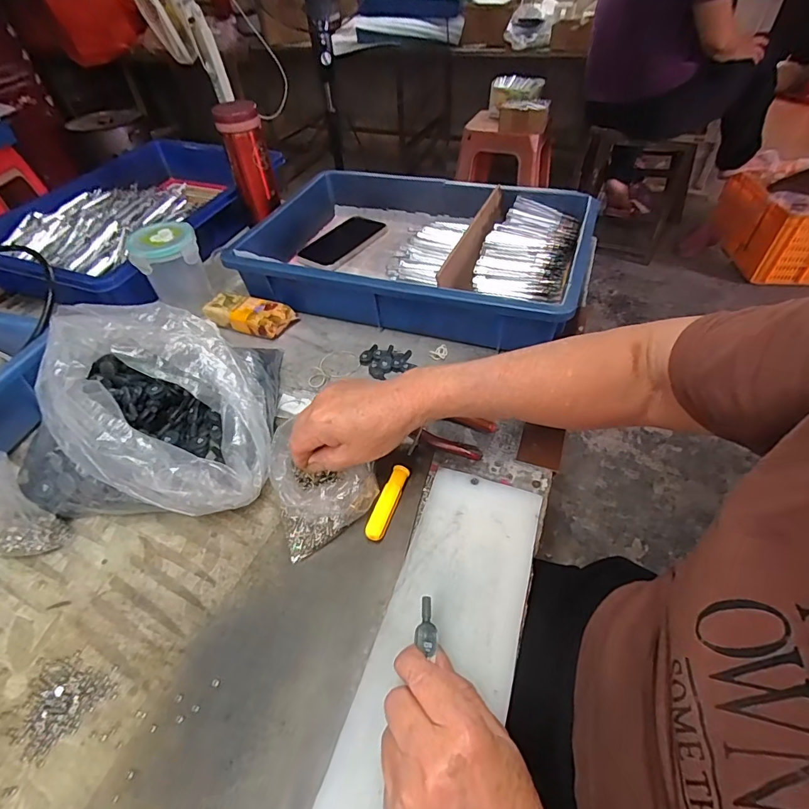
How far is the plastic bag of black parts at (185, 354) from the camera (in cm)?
42.2
